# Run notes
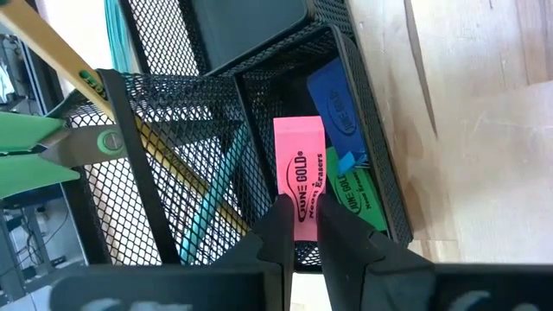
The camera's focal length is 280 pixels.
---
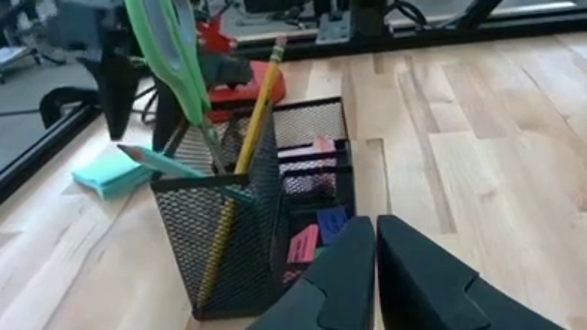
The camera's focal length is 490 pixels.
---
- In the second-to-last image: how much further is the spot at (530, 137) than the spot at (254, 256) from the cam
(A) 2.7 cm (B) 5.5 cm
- (B) 5.5 cm
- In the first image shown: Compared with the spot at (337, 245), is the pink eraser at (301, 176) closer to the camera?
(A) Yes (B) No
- (B) No
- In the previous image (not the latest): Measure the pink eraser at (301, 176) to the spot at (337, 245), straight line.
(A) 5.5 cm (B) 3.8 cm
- (B) 3.8 cm
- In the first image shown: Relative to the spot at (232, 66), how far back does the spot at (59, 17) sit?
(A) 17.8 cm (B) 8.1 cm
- (A) 17.8 cm
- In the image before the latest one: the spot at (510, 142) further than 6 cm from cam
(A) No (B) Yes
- (B) Yes
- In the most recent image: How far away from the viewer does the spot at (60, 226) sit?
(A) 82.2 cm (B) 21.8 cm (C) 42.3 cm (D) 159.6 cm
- (C) 42.3 cm
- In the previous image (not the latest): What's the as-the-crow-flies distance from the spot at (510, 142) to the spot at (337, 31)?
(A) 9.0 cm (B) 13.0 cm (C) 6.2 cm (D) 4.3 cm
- (A) 9.0 cm
